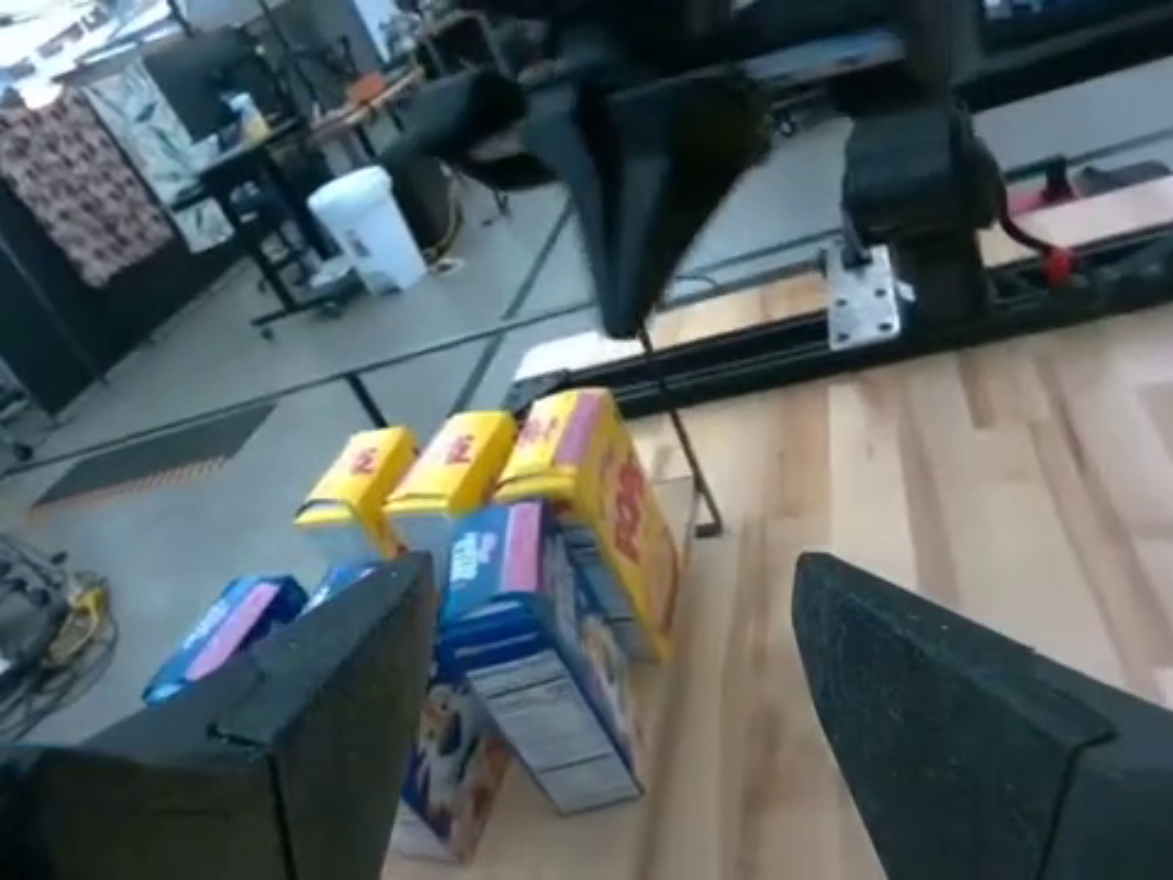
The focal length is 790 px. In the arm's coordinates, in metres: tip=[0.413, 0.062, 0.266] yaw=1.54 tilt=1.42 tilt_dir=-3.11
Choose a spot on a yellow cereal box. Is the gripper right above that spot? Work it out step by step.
Yellow cereal box: pixel (338, 517)
Where the gripper would land: below the picture
Offset right in the picture ≈ -0.166 m
Offset up in the picture ≈ 0.242 m
Picture right, in the arm's axes = (cos(yaw), sin(yaw)) = (cos(1.54), sin(1.54)) = (0.031, 1.000)
Picture up, in the arm's axes = (-sin(yaw), cos(yaw)) = (-1.000, 0.031)
Move = offset right × picture right + offset up × picture up = -0.166 × (0.031, 1.000) + 0.242 × (-1.000, 0.031) = (-0.247, -0.158) m
New position = tip + move = (0.413, 0.062) + (-0.247, -0.158) = (0.166, -0.096) m
Distance to move = √((-0.247)² + (-0.158)²) = 0.293 m
Lined up (within 0.02 m)? 0.293 ≥ 0.02, so no
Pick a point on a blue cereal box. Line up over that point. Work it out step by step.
Blue cereal box: pixel (458, 759)
Where the gripper would land: below the picture
Offset right in the picture ≈ -0.133 m
Offset up in the picture ≈ 0.152 m
Picture right, in the arm's axes = (cos(yaw), sin(yaw)) = (cos(1.54), sin(1.54)) = (0.031, 1.000)
Picture up, in the arm's axes = (-sin(yaw), cos(yaw)) = (-1.000, 0.031)
Move = offset right × picture right + offset up × picture up = -0.133 × (0.031, 1.000) + 0.152 × (-1.000, 0.031) = (-0.156, -0.128) m
New position = tip + move = (0.413, 0.062) + (-0.156, -0.128) = (0.257, -0.066) m
Distance to move = √((-0.156)² + (-0.128)²) = 0.202 m
Lined up before moving (within 0.02 m)? 0.202 ≥ 0.02, so no
